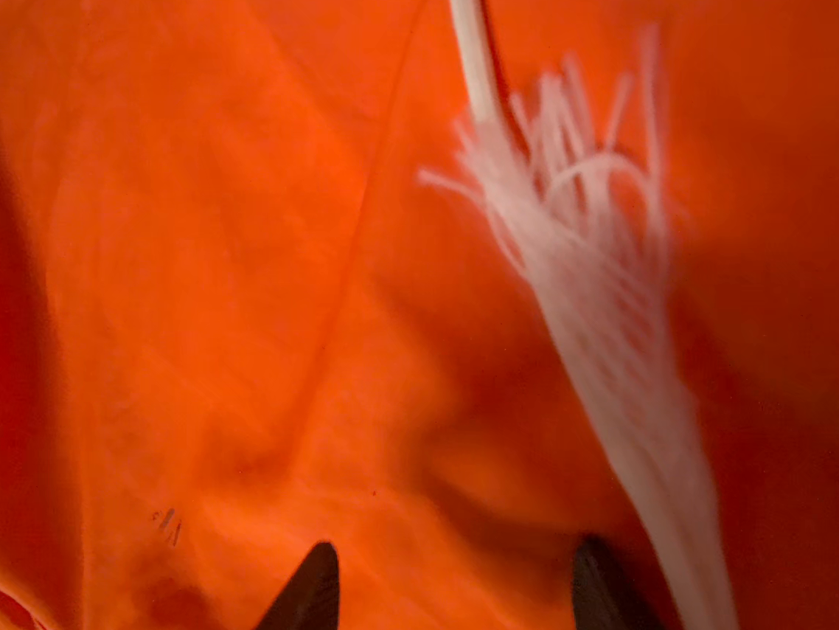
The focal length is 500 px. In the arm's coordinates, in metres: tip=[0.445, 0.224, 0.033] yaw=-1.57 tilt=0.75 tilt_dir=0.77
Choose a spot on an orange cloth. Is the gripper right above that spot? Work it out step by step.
Orange cloth: pixel (224, 349)
Where the gripper would land: (453, 566)
Error right in the picture ≈ -0.076 m
Error up in the picture ≈ 0.037 m
Picture right, in the arm's axes = (cos(yaw), sin(yaw)) = (cos(-1.57), sin(-1.57)) = (0.001, -1.000)
Picture up, in the arm's axes = (-sin(yaw), cos(yaw)) = (1.000, 0.001)
Move = error right * picture right + error up * picture up = -0.076 * (0.001, -1.000) + 0.037 * (1.000, 0.001) = (0.037, 0.076) m
Goal = tip + move = (0.445, 0.224) + (0.037, 0.076) = (0.482, 0.300) m
Distance to move = sqrt(0.037^2 + 0.076^2) = 0.085 m
Lined up (within 0.02 m)? 0.085 >= 0.02, so no
